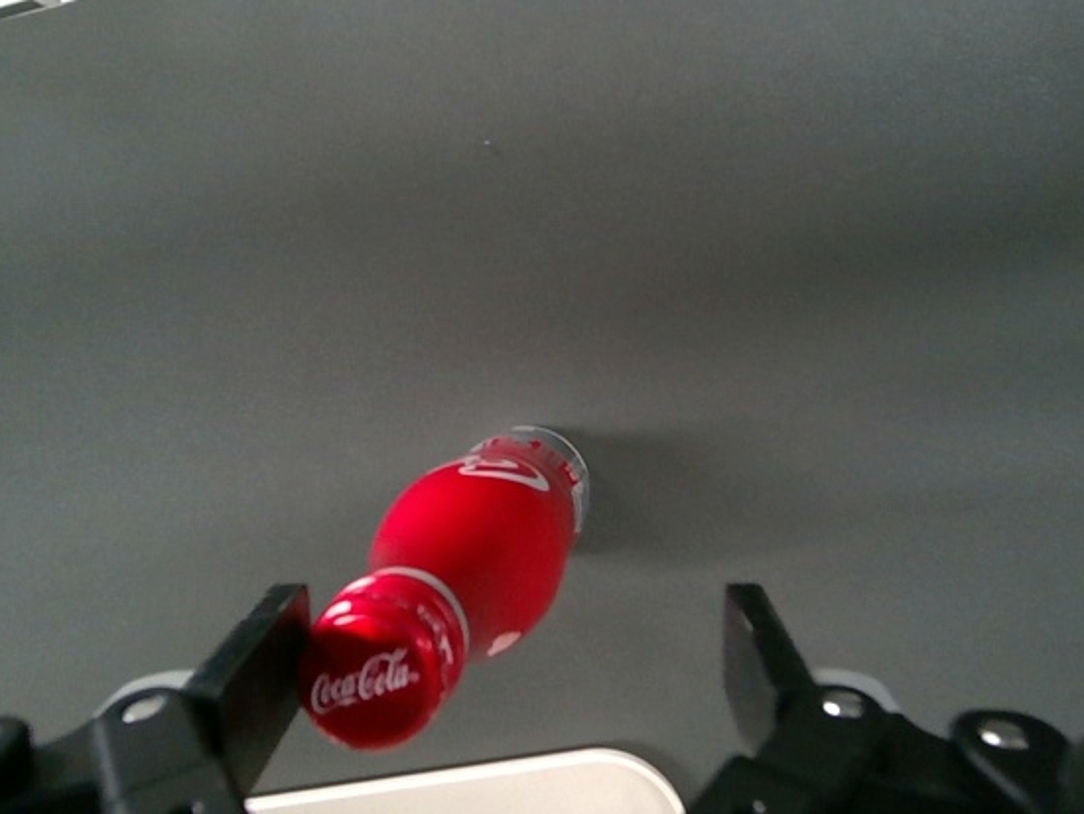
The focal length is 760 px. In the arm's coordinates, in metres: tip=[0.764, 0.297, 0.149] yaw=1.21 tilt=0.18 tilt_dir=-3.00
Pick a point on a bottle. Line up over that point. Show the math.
Bottle: pixel (450, 594)
Spot straight below the gripper: (521, 578)
Offset right in the picture ≈ -0.010 m
Offset up in the picture ≈ 0.005 m (as if seen from straight overhead; perspective puts the point's pixel below the landing spot)
Picture right, in the arm's axes = (cos(yaw), sin(yaw)) = (cos(1.21), sin(1.21)) = (0.353, 0.936)
Picture up, in the arm's axes = (-sin(yaw), cos(yaw)) = (-0.936, 0.353)
Move = offset right · picture right + offset up · picture up = -0.010 · (0.353, 0.936) + 0.005 · (-0.936, 0.353) = (-0.008, -0.008) m
New position = tip + move = (0.764, 0.297) + (-0.008, -0.008) = (0.756, 0.289) m
Distance to move = √((-0.008)² + (-0.008)²) = 0.011 m
Already lined up (within 0.02 m)? 0.011 < 0.02, so yes
